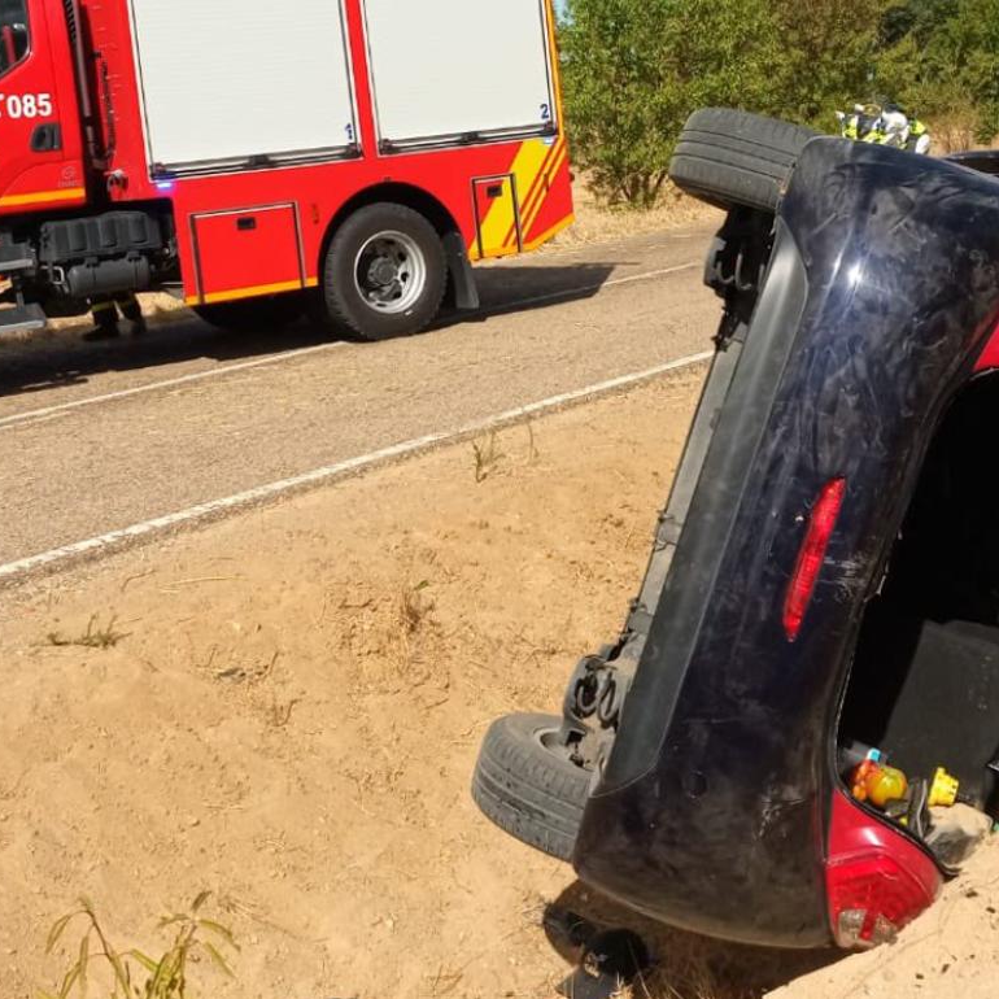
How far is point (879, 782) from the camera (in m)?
3.990
